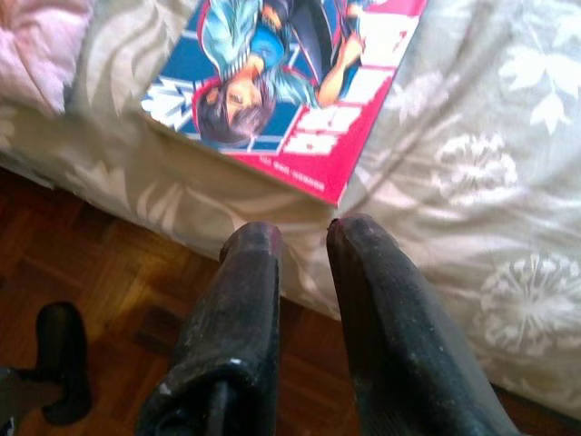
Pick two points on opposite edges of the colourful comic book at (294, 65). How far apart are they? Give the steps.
Physical span: about 12.6 cm
Endpoints: (191, 20), (381, 103)
Span in the image = sqrt((381 - 191)^2 + (103 - 20)^2) = 207 px
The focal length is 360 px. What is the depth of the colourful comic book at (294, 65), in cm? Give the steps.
Distance from the camera = focal length * physical span / span in the image = 360 * 12.6 / 207 = 21.9 cm
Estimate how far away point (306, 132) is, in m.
0.216
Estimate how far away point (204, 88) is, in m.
0.215
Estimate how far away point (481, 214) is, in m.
0.225
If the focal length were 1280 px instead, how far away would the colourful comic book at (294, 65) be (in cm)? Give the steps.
Distance from the camera = focal length * physical span / span in the image = 1280 * 12.6 / 207 = 77.9 cm
